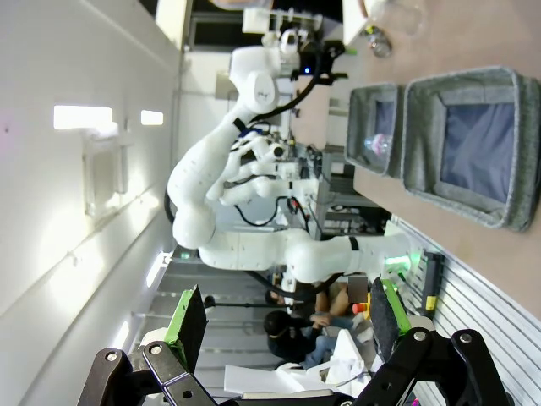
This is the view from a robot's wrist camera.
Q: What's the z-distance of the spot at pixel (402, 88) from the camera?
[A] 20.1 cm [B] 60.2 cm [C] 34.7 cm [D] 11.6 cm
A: B
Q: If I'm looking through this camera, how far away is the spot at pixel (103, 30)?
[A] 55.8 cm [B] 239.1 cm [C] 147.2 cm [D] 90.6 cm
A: B
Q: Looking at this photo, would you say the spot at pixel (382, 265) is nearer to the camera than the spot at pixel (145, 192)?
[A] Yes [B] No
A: A
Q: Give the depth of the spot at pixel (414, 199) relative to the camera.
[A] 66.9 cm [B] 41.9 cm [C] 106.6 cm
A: A
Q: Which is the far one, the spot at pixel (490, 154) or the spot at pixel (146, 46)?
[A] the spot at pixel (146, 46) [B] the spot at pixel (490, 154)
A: A
